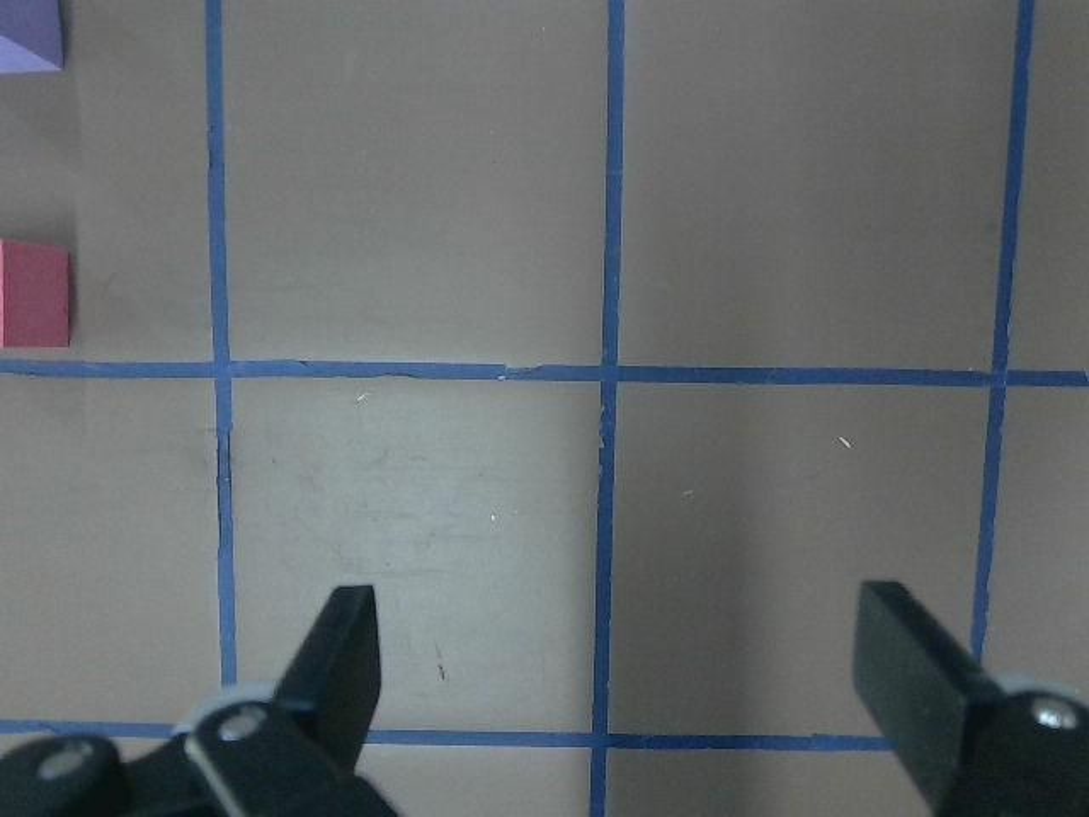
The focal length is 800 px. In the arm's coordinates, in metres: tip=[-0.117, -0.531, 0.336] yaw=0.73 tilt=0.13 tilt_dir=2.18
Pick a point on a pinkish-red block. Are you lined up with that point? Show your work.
Pinkish-red block: at (31, 268)
Spot straight below the gripper: (581, 425)
Gap right in the image ~ -0.316 m
Gap up in the image ~ 0.099 m
Image right, in the arm's axes = (cos(yaw), sin(yaw)) = (cos(0.73), sin(0.73)) = (0.745, 0.667)
Image up, in the arm's axes = (-sin(yaw), cos(yaw)) = (-0.667, 0.745)
Move = gap right * image right + gap up * image up = -0.316 * (0.745, 0.667) + 0.099 * (-0.667, 0.745) = (-0.301, -0.137) m
Goal = tip + move = (-0.117, -0.531) + (-0.301, -0.137) = (-0.418, -0.668) m
Distance to move = sqrt((-0.301)**2 + (-0.137)**2) = 0.331 m
Lined up (within 0.02 m)? 0.331 >= 0.02, so no
